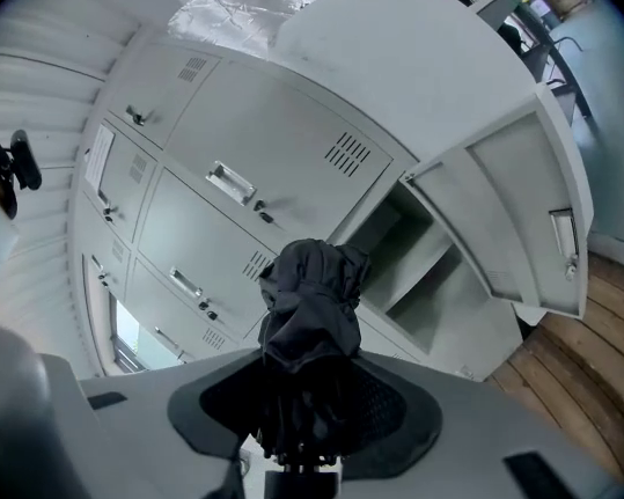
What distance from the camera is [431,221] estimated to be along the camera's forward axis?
19.22 inches

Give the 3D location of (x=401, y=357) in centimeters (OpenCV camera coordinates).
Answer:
(25.0, 29.5, 40.8)

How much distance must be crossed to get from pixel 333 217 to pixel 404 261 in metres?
0.30

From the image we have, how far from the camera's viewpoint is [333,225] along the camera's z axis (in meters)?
0.33

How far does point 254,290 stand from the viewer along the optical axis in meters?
0.39

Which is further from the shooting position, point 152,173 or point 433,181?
point 152,173

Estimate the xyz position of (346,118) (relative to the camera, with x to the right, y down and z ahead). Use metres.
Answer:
(0.067, -0.247, 0.287)

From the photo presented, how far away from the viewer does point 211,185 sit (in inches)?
13.13

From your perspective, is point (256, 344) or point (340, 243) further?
point (256, 344)

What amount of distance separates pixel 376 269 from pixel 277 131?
492 millimetres

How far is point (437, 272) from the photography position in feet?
1.91

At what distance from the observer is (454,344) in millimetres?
373

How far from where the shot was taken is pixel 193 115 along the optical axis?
291mm

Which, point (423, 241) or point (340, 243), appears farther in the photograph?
point (423, 241)

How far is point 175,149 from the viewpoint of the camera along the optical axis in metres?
0.31

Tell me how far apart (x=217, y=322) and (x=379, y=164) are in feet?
1.78

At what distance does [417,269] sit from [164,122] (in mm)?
741
